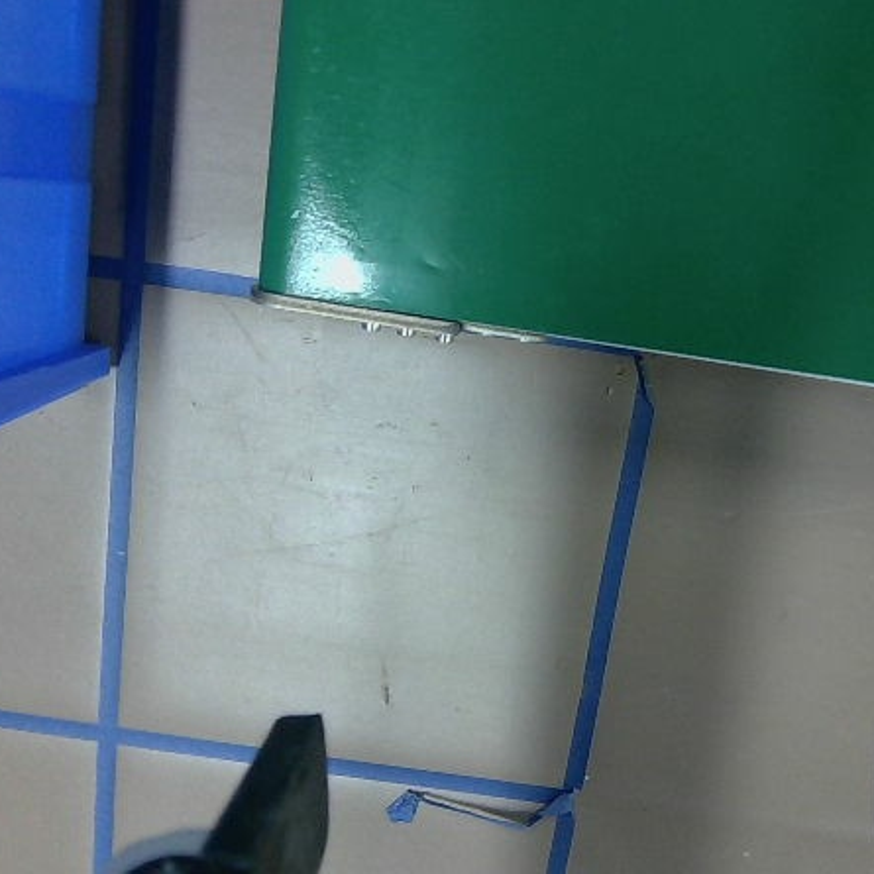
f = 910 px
Input: fingertips to the blue plastic bin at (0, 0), forward component along the approach axis only? Use m.
Output: The blue plastic bin is 0.171 meters ahead.
Input: Tell me the up/down offset of the blue plastic bin relative to the end effector's line of sight in the wrist image. Use m.
Output: Move 0.180 meters up.
Input: Gripper needs to go left or right to reach the blue plastic bin?
Output: Left for the blue plastic bin.
